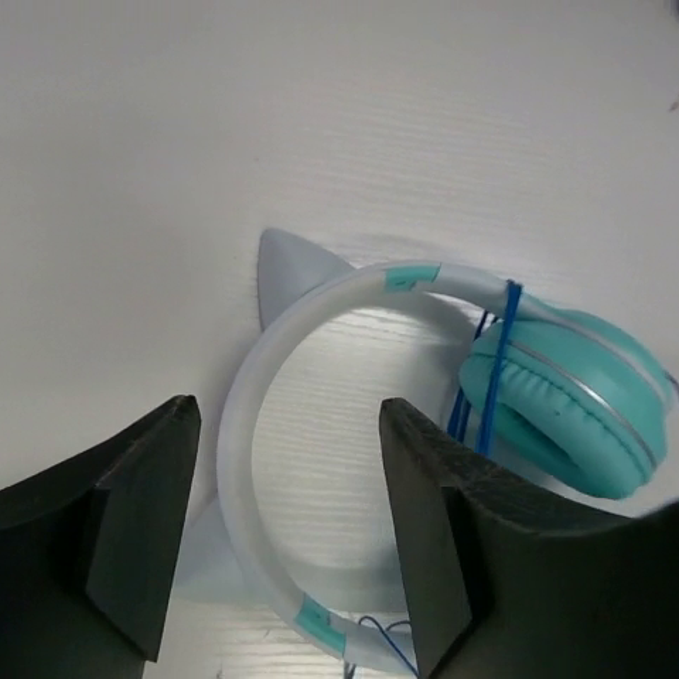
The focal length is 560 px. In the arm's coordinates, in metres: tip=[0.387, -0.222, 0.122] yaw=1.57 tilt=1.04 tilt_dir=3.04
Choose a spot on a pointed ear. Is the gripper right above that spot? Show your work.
Pointed ear: at (293, 265)
Spot straight below the gripper: (254, 415)
Offset right in the picture ~ 0.019 m
Offset up in the picture ~ 0.074 m
Picture right, in the arm's axes = (cos(yaw), sin(yaw)) = (cos(1.57), sin(1.57)) = (0.001, 1.000)
Picture up, in the arm's axes = (-sin(yaw), cos(yaw)) = (-1.000, 0.001)
Move = offset right * picture right + offset up * picture up = 0.019 * (0.001, 1.000) + 0.074 * (-1.000, 0.001) = (-0.074, 0.019) m
New position = tip + move = (0.387, -0.222) + (-0.074, 0.019) = (0.313, -0.203) m
Length of the move = sqrt((-0.074)**2 + 0.019**2) = 0.076 m
Lined up (within 0.02 m)? 0.076 >= 0.02, so no
